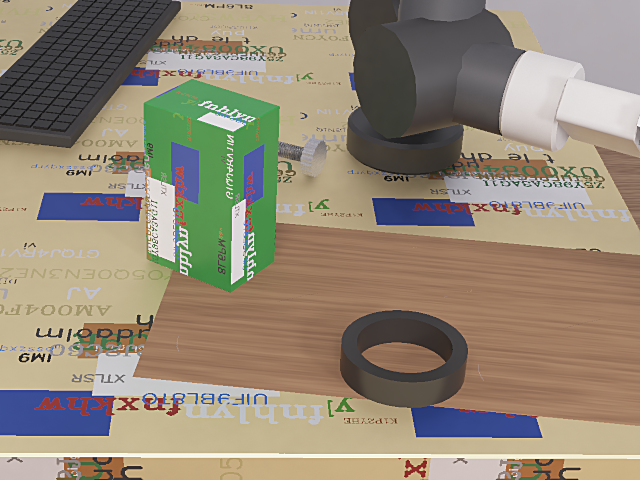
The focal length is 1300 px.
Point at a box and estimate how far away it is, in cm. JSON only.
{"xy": [211, 183], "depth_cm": 108.1}
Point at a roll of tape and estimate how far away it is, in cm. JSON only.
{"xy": [400, 383], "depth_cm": 98.1}
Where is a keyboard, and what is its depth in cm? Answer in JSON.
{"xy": [78, 68], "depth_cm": 149.3}
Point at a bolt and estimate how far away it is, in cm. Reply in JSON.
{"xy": [306, 155], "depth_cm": 130.0}
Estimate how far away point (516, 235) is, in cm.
123.6
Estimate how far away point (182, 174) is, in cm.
109.5
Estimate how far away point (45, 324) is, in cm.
106.8
